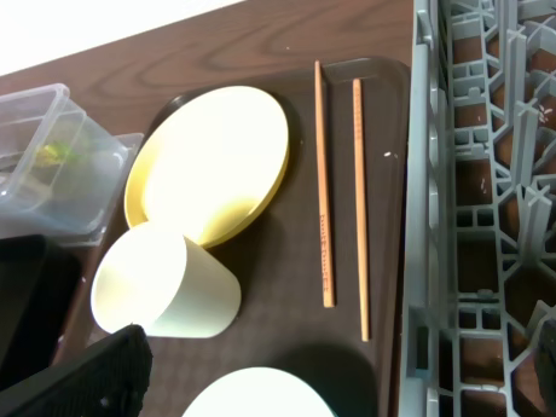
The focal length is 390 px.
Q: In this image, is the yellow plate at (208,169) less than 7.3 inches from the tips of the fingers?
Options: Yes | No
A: No
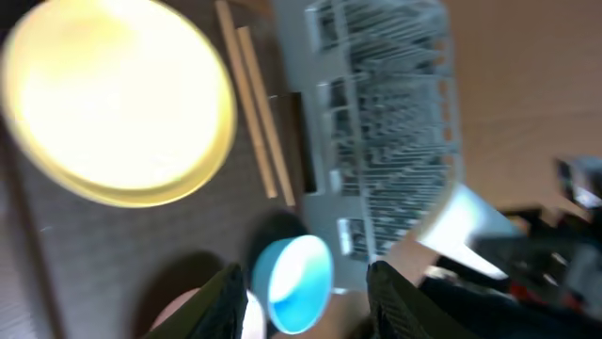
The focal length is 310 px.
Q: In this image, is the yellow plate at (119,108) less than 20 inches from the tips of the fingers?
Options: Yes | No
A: Yes
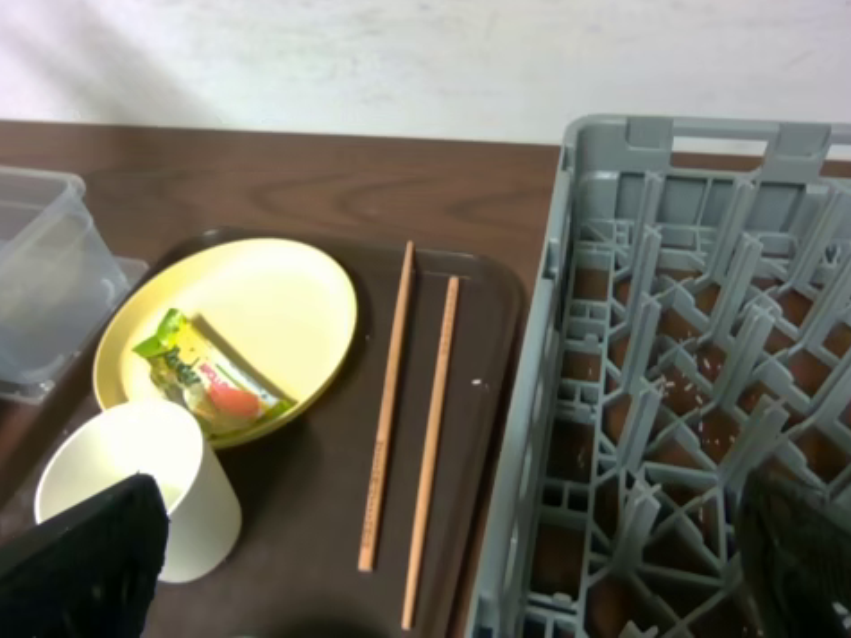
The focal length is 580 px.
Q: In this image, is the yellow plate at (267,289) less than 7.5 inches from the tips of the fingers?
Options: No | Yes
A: No
